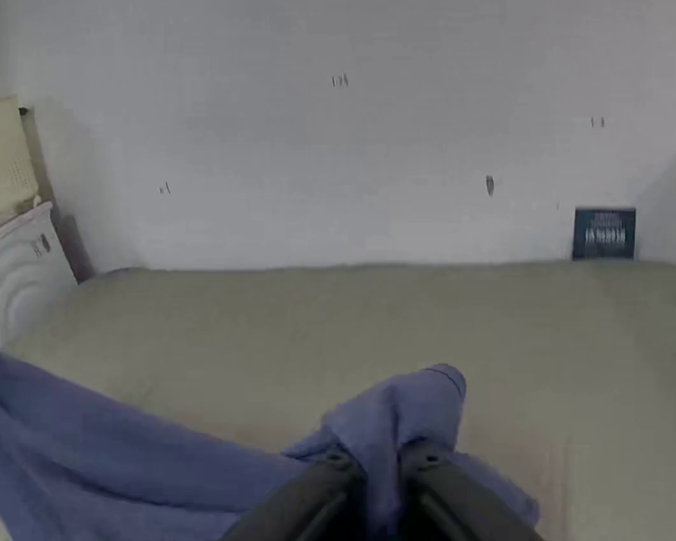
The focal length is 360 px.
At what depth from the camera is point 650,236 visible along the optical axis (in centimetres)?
71.1

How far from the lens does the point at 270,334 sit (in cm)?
73.0

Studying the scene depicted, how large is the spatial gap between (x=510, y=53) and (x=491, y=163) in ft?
0.893

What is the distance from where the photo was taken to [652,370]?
1.322 ft

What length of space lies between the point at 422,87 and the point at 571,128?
1.210 ft

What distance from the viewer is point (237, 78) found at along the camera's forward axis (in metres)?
0.869

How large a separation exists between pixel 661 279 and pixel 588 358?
367 mm

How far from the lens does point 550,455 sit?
35.6 cm

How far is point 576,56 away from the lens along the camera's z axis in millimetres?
605

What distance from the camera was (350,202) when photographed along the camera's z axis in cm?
94.2

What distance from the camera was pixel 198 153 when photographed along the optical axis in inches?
39.71

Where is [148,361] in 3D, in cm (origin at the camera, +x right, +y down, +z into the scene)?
(-41.3, 19.1, 70.4)

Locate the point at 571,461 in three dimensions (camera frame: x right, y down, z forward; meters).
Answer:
(0.279, 0.236, 0.336)

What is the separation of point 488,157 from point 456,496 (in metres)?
0.850

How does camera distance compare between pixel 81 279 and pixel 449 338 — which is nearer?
pixel 449 338

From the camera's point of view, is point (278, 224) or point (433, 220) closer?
point (433, 220)

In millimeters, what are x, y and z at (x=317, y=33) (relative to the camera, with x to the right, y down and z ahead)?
(-67, -574, 762)

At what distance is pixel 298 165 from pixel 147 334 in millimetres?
576

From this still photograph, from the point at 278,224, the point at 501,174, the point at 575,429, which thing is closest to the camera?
the point at 575,429

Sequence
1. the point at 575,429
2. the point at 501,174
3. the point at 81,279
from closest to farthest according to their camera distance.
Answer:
the point at 575,429 < the point at 501,174 < the point at 81,279

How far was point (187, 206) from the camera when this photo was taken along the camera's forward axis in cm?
110.6

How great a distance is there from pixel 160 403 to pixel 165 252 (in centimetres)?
77.3
